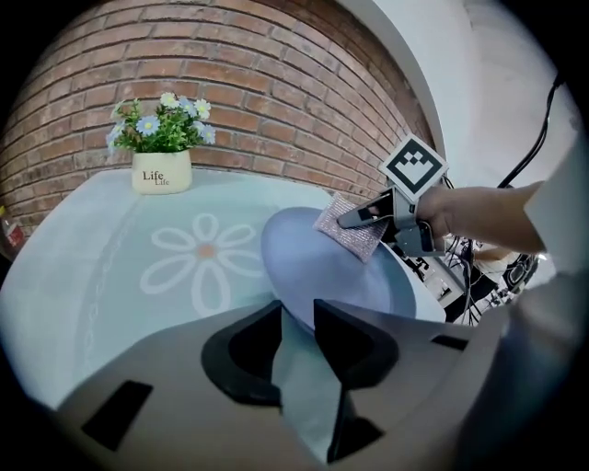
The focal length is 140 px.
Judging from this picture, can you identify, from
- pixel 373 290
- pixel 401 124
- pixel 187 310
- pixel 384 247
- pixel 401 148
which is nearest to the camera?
pixel 187 310

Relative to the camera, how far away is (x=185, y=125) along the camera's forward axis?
0.16m

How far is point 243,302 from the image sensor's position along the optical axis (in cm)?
12.2

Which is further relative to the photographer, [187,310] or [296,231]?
[296,231]

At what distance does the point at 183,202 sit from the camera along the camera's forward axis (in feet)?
0.66

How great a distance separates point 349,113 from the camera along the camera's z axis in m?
0.41

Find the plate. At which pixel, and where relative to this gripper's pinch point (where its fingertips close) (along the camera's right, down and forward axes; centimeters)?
(340, 276), offset (5.3, 0.2, 6.4)

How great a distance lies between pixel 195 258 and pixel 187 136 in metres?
0.21

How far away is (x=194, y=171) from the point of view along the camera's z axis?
313 millimetres

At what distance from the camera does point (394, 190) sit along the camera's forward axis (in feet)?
0.49

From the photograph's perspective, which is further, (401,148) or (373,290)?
(373,290)

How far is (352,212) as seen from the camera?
220mm

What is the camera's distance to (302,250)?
0.654ft

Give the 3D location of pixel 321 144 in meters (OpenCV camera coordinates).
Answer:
(0.100, -0.336, 0.462)

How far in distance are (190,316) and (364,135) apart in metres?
0.77

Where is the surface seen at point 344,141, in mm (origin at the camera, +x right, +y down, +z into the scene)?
(203, -383, 487)

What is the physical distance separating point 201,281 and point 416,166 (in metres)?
0.27

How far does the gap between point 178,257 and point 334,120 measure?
59.3 centimetres
